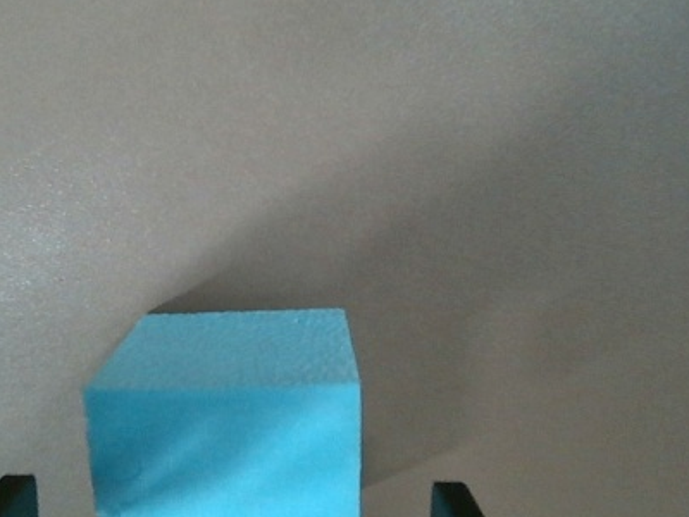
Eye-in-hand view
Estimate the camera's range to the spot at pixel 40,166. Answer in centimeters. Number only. 18.1
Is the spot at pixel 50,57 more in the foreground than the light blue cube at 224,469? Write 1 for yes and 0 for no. 0
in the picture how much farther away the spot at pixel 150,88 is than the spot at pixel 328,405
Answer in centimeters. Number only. 3.9
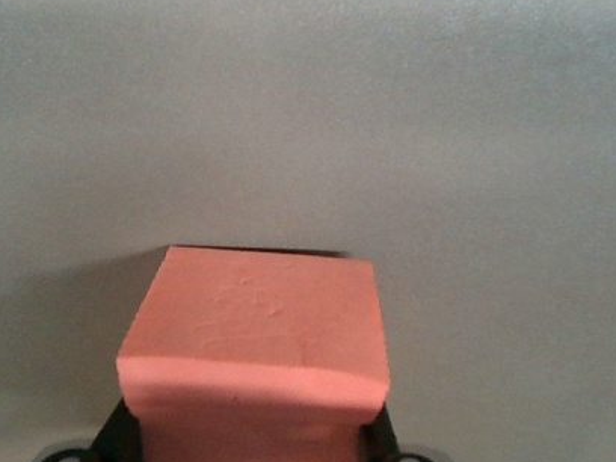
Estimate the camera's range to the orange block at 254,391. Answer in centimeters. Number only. 12.8
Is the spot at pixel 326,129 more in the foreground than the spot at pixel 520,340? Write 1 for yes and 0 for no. 1
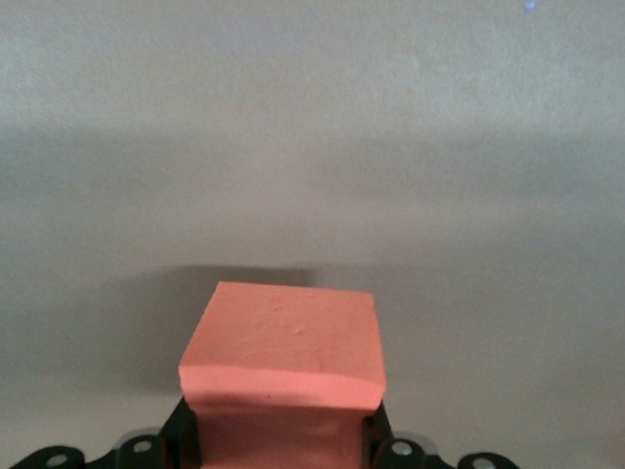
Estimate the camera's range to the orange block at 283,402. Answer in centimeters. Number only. 12.6
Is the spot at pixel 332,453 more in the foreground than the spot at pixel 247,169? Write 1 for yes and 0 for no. 1
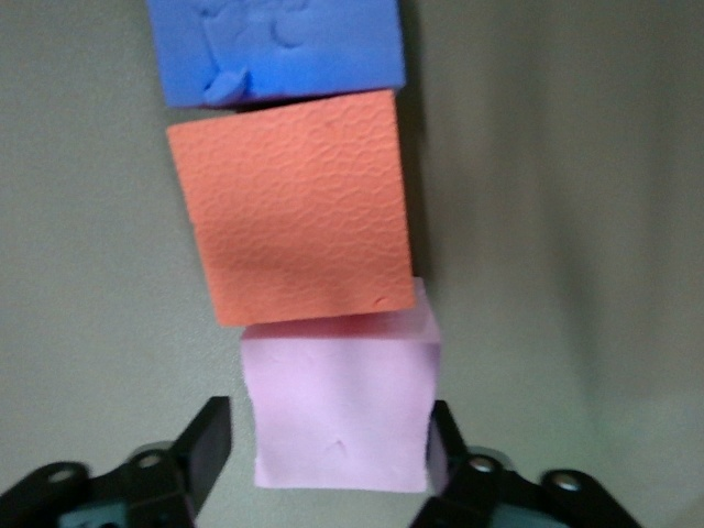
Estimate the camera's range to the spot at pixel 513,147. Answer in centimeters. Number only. 17.8
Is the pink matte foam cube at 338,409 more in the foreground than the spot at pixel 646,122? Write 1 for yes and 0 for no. 1
